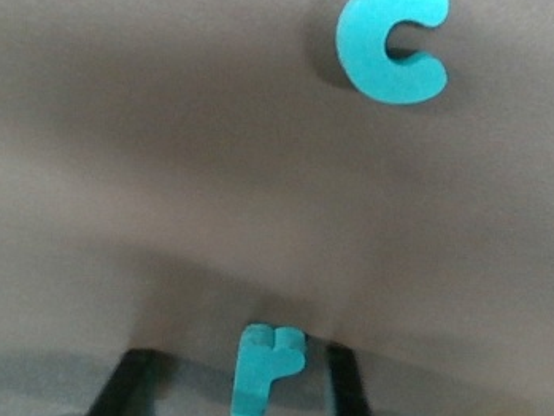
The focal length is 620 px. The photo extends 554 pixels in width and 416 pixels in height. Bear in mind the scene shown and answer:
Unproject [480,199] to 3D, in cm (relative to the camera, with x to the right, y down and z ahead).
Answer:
(4.6, -0.2, 14.1)

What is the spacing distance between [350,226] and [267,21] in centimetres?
5.0

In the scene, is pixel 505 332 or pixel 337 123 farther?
pixel 505 332

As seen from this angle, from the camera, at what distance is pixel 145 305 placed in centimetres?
15.0

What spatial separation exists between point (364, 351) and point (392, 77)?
71 millimetres

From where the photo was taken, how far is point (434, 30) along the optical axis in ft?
0.411

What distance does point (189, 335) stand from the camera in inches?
6.04

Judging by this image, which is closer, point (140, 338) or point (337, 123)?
point (337, 123)

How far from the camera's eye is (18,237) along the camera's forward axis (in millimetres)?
142

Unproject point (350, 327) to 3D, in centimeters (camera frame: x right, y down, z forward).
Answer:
(1.8, 2.9, 15.4)

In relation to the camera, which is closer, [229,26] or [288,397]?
[229,26]

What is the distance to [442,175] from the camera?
0.454 feet

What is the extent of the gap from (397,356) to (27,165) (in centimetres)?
9.9

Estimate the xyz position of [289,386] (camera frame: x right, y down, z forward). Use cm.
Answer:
(0.3, 4.5, 16.0)

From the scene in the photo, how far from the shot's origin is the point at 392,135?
5.29 inches

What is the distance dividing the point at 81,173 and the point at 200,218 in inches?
1.11

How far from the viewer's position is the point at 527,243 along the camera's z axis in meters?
0.146

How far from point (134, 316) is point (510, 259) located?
91mm

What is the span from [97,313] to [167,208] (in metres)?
0.033

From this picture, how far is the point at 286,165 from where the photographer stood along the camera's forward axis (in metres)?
0.137

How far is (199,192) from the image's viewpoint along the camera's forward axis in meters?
0.139
